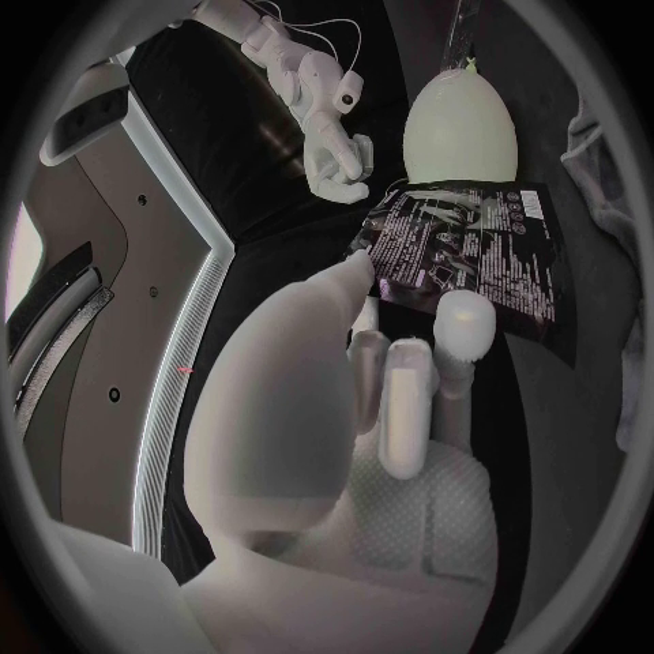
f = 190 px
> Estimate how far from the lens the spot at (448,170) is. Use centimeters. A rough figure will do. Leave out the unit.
15
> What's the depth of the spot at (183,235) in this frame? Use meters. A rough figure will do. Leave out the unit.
1.14
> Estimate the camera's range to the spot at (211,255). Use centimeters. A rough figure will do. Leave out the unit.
140
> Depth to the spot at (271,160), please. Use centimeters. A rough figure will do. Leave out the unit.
108
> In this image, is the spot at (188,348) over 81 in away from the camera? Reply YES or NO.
NO.
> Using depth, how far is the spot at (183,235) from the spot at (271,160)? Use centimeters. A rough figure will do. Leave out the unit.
84
